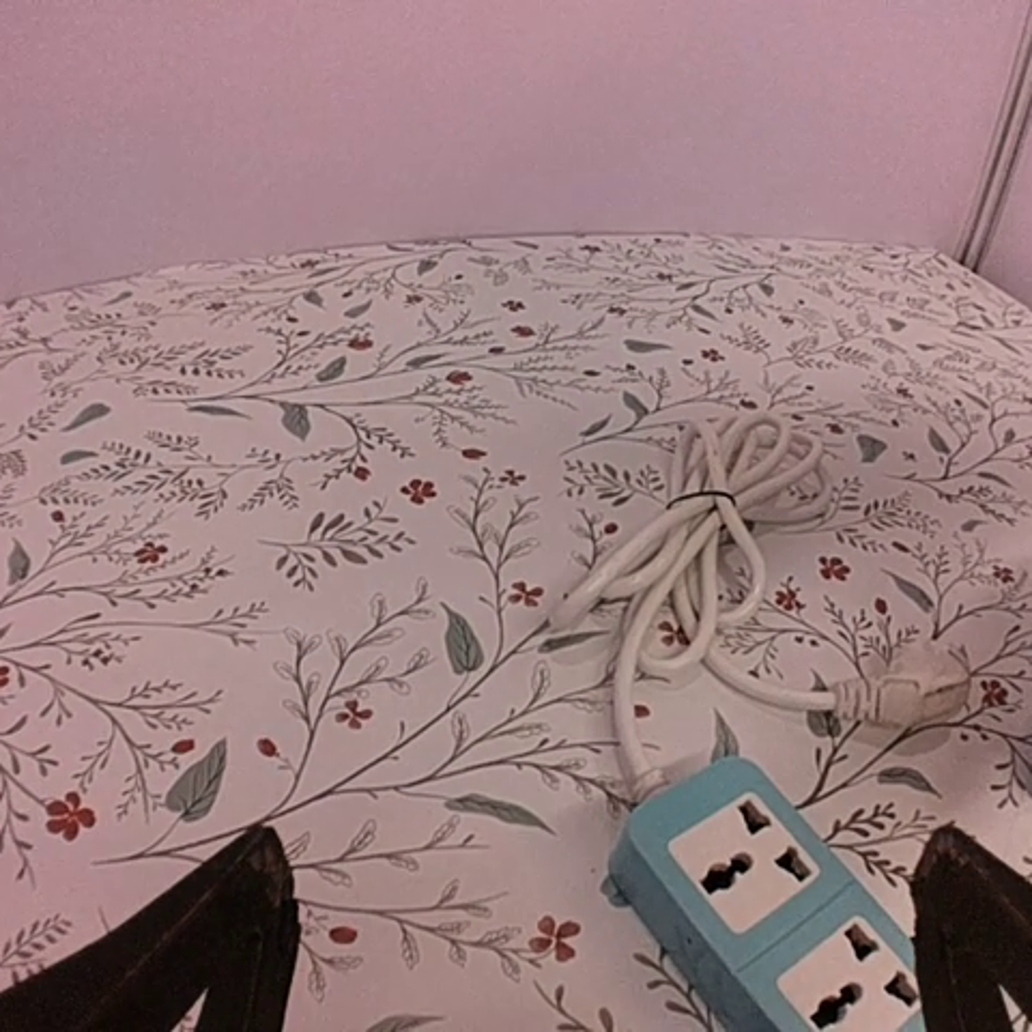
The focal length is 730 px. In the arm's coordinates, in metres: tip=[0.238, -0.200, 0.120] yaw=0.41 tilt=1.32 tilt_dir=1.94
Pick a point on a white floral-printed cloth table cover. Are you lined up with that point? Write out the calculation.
White floral-printed cloth table cover: pixel (241, 431)
Where the gripper would land if lowered straight down: (534, 1023)
Offset right in the image ~ -0.172 m
Offset up in the image ~ 0.257 m
Image right, in the arm's axes = (cos(yaw), sin(yaw)) = (cos(0.41), sin(0.41)) = (0.917, 0.399)
Image up, in the arm's axes = (-sin(yaw), cos(yaw)) = (-0.399, 0.917)
Move = offset right * image right + offset up * image up = -0.172 * (0.917, 0.399) + 0.257 * (-0.399, 0.917) = (-0.260, 0.167) m
Goal = tip + move = (0.238, -0.200) + (-0.260, 0.167) = (-0.022, -0.033) m
Length of the move = sqrt((-0.260)**2 + 0.167**2) = 0.309 m
Lined up (within 0.02 m)? 0.309 >= 0.02, so no
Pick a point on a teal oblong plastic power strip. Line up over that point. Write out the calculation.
Teal oblong plastic power strip: pixel (779, 882)
Where the gripper would land if lowered straight down: (534, 1023)
Offset right in the image ~ 0.064 m
Offset up in the image ~ 0.035 m
Image right, in the arm's axes = (cos(yaw), sin(yaw)) = (cos(0.41), sin(0.41)) = (0.917, 0.399)
Image up, in the arm's axes = (-sin(yaw), cos(yaw)) = (-0.399, 0.917)
Move = offset right * image right + offset up * image up = 0.064 * (0.917, 0.399) + 0.035 * (-0.399, 0.917) = (0.045, 0.058) m
Goal = tip + move = (0.238, -0.200) + (0.045, 0.058) = (0.283, -0.142) m
Length of the move = sqrt(0.045**2 + 0.058**2) = 0.073 m
Lined up before moving (within 0.02 m)? 0.073 >= 0.02, so no
